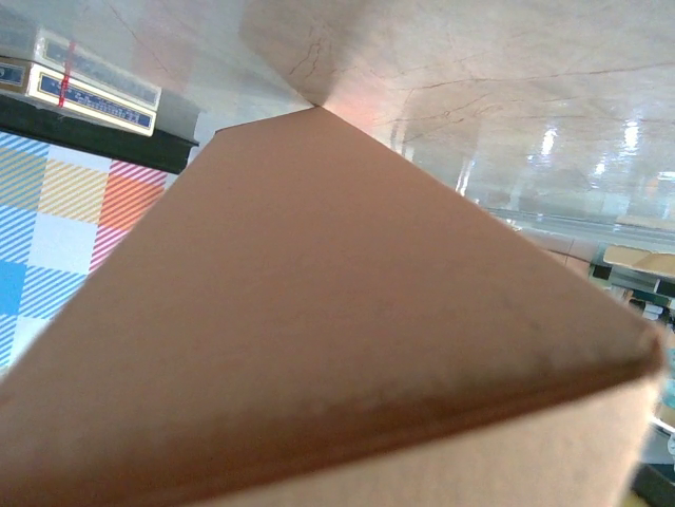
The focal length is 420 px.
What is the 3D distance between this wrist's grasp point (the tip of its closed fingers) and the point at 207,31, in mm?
98

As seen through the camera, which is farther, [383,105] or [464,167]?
[464,167]

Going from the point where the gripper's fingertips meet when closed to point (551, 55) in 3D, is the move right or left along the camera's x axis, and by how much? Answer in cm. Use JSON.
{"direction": "right", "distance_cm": 3.6}

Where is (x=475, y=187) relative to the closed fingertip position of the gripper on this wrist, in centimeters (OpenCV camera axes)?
(8.7, -7.7, 16.5)

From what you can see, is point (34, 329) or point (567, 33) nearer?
point (567, 33)

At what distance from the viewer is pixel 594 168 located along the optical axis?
137mm

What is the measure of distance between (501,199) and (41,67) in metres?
0.28

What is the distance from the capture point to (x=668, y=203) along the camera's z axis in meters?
0.16

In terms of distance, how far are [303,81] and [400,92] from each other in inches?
1.25

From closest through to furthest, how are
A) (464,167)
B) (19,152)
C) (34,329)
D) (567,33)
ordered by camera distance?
(567,33), (464,167), (19,152), (34,329)

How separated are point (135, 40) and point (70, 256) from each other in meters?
0.67

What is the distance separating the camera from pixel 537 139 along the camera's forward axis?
4.83 inches

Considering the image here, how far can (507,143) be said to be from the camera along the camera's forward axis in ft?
0.44

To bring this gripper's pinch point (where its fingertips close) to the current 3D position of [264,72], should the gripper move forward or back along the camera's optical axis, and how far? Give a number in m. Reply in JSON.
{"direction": "forward", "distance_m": 0.034}

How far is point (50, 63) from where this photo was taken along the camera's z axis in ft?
0.70

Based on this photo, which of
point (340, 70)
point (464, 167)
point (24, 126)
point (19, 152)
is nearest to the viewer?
point (340, 70)

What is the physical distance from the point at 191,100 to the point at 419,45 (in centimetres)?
16.8

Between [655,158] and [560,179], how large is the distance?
0.06 m

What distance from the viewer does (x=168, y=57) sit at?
0.459 feet

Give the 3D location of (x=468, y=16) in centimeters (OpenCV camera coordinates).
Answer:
(2.2, -3.8, 6.6)

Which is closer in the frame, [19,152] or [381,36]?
[381,36]

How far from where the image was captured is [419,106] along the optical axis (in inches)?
4.75

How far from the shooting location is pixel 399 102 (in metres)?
0.12

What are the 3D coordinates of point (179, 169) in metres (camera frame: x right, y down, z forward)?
(-0.184, -0.103, 0.498)

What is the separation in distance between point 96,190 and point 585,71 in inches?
29.34

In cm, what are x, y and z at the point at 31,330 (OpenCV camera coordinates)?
(-50.1, 12.4, 68.1)

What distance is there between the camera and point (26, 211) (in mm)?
648
